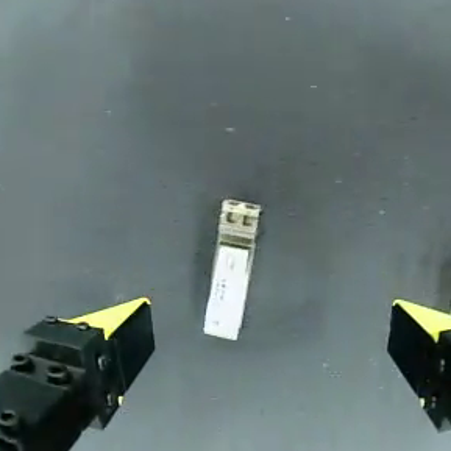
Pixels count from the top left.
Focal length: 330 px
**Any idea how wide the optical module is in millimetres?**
15 millimetres.

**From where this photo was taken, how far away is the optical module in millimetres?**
120 millimetres.

